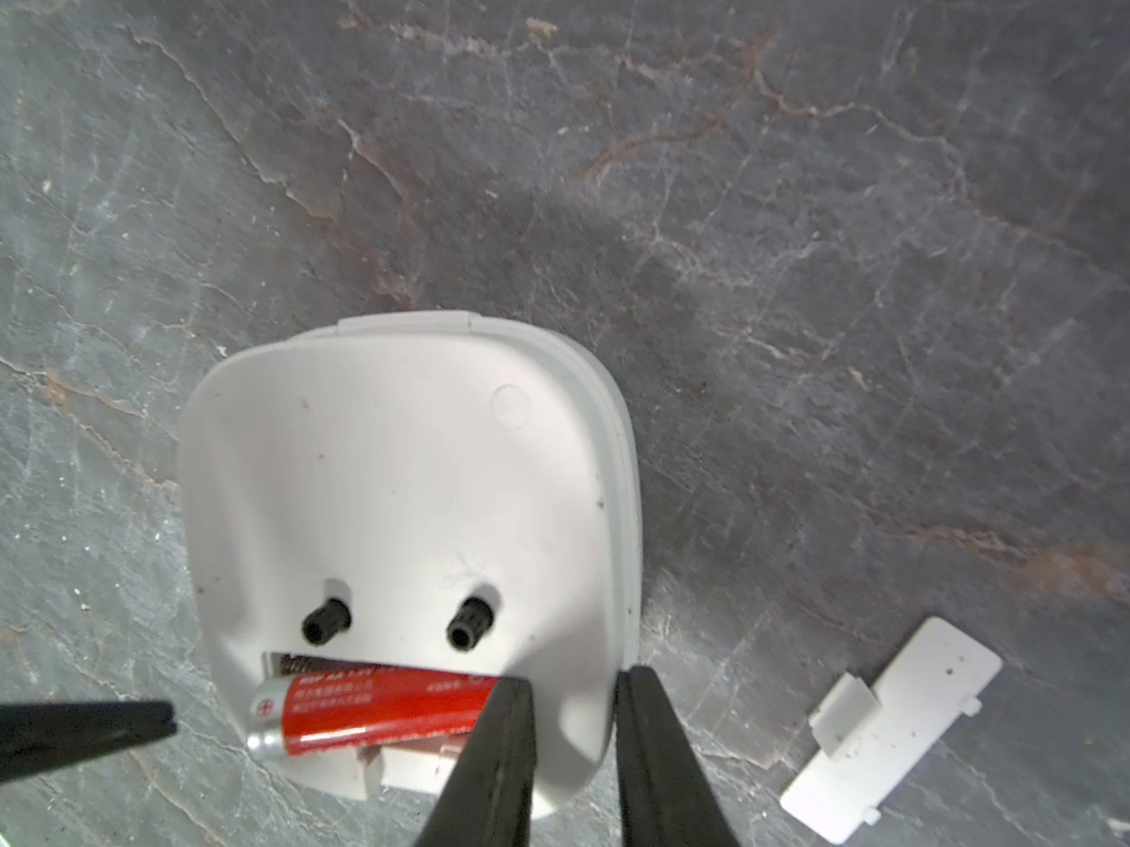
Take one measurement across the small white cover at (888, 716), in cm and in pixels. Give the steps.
Actual size ~ 5.9 cm
Opposite edges: (795, 817), (966, 634)
Size in pixels = sqrt((966 - 795)**2 + (817 - 634)**2) = 250 px
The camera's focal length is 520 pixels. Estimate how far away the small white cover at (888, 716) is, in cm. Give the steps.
Distance from the camera = focal length * actual size / size in pixels = 520 * 5.9 / 250 = 12.3 cm
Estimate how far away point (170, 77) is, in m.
0.14
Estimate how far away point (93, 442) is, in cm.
16.1
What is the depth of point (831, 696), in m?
0.12
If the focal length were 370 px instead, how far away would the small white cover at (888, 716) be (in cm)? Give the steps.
Distance from the camera = focal length * actual size / size in pixels = 370 * 5.9 / 250 = 8.7 cm
